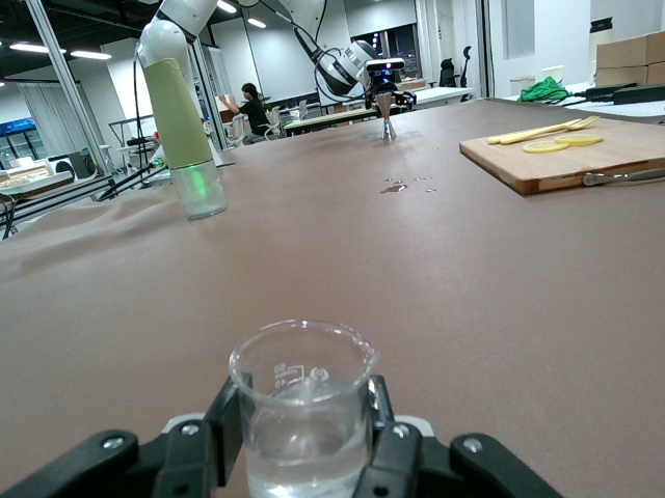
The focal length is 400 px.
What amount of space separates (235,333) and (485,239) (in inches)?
8.68

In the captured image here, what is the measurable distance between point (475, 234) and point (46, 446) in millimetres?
337

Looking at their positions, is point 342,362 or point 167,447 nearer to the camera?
point 167,447

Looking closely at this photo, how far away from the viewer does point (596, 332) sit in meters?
0.21

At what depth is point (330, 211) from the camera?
0.53 metres

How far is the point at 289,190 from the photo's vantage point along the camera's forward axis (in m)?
0.71

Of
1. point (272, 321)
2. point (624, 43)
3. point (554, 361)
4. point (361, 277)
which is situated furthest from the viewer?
point (624, 43)

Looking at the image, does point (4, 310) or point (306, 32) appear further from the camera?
point (306, 32)

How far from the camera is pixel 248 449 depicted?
136mm

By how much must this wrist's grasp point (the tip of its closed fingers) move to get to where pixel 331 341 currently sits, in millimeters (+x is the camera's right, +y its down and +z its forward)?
(10, -21, 7)

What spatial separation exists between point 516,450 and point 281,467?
91 mm

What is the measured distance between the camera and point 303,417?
0.13 metres

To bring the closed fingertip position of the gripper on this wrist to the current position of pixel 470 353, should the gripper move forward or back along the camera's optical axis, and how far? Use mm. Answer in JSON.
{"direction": "forward", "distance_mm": 49}

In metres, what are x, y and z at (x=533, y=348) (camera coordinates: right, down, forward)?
(0.102, 0.050, 0.206)

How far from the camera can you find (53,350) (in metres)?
0.31

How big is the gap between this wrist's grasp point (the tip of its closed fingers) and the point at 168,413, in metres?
0.10

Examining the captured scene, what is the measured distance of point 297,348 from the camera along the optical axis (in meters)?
0.17

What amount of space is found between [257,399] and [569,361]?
0.498ft

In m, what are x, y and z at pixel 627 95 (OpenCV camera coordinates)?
(0.661, -0.351, 0.902)

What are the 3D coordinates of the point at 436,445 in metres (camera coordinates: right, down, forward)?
(0.030, 0.057, 0.117)

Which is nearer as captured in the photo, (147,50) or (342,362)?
(342,362)

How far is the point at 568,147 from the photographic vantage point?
1.721 ft

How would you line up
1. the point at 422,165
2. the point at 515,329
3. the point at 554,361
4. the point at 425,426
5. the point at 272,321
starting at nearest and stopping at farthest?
the point at 425,426, the point at 554,361, the point at 515,329, the point at 272,321, the point at 422,165

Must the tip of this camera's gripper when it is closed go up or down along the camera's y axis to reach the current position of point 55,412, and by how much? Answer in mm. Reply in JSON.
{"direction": "down", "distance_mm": 36}

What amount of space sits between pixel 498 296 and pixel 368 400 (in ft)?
0.50

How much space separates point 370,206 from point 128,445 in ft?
1.41

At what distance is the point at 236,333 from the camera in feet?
0.92
